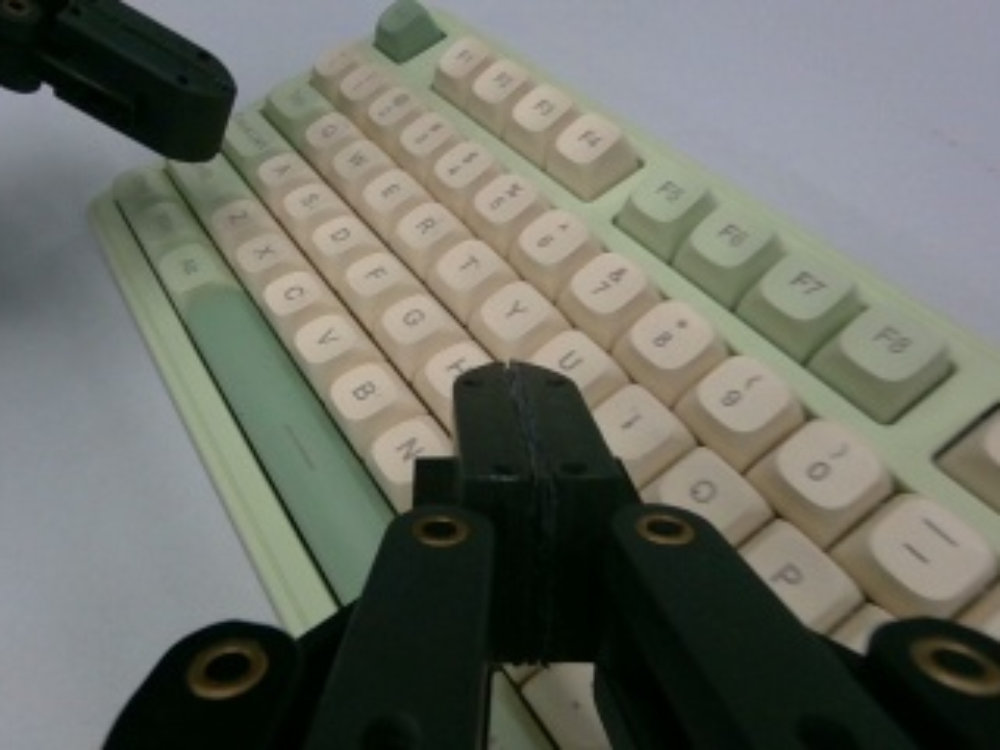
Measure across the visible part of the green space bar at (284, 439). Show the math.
True size ≈ 1.7 cm
Edge pixels: (258, 455), (326, 416)
Size in pixels = sqrt((326 - 258)^2 + (455 - 416)^2) = 78 px
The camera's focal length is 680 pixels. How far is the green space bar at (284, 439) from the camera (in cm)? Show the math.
Depth = focal length * true size / size in pixels = 680 * 1.7 / 78 = 14.8 cm
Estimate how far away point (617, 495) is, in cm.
7.5
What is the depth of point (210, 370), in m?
0.166
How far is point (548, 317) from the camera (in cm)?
15.0
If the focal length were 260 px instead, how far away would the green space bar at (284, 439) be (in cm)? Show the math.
Depth = focal length * true size / size in pixels = 260 * 1.7 / 78 = 5.7 cm
